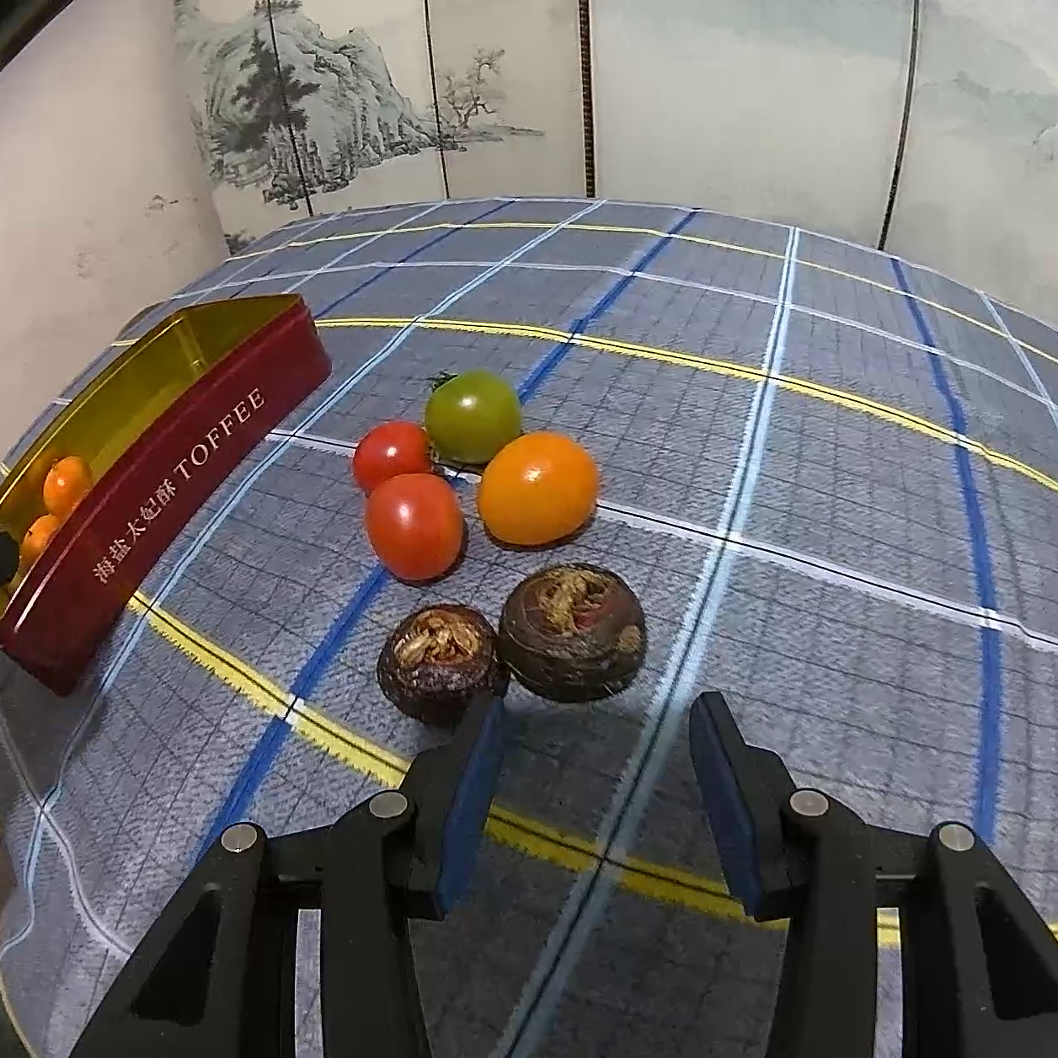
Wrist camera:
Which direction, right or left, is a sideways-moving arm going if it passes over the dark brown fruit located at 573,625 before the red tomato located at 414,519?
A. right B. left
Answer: B
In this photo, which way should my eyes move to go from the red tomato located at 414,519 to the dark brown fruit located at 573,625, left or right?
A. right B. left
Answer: A
